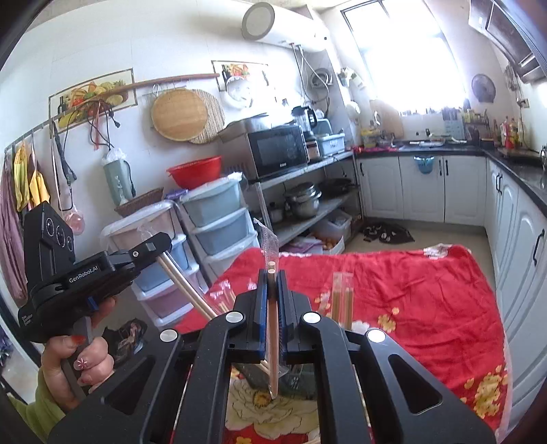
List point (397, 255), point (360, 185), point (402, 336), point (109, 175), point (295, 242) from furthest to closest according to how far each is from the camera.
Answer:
point (360, 185)
point (295, 242)
point (109, 175)
point (397, 255)
point (402, 336)

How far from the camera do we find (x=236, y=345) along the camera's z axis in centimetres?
6.7

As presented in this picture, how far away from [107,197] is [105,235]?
1.110ft

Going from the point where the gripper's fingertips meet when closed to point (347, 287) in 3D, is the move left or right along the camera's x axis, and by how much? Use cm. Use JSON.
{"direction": "right", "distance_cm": 10.0}

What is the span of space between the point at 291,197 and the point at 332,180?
716mm

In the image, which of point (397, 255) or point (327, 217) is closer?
point (397, 255)

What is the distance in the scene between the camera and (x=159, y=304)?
0.836 meters

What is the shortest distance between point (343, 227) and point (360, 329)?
1.294 metres

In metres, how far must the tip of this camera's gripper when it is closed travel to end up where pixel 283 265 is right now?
0.553

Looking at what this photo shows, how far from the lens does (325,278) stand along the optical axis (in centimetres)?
55.1

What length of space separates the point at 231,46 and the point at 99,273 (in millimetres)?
1889

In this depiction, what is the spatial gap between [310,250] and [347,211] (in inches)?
33.15

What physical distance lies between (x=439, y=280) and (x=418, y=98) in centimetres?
215.9

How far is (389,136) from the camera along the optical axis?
70.46 inches

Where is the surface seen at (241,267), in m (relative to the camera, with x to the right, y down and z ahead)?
(-0.105, 0.149, 0.712)

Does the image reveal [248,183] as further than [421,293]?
Yes

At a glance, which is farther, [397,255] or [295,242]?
[295,242]

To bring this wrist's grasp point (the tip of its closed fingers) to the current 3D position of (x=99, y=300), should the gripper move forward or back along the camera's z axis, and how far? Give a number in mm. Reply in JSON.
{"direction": "forward", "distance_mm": 19}

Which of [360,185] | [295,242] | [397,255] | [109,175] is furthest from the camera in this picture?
[360,185]

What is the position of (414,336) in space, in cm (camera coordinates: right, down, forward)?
(26.8, 21.0, 28.5)

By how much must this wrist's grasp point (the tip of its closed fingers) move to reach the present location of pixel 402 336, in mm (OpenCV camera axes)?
(248, 176, 170)

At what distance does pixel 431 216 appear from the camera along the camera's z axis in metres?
1.454

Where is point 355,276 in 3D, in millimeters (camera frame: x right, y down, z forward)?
(220, 136, 508)

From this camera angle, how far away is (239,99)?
132.4cm

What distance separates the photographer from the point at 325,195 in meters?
1.797

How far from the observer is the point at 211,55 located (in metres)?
1.145

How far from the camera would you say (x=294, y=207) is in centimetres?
143.3
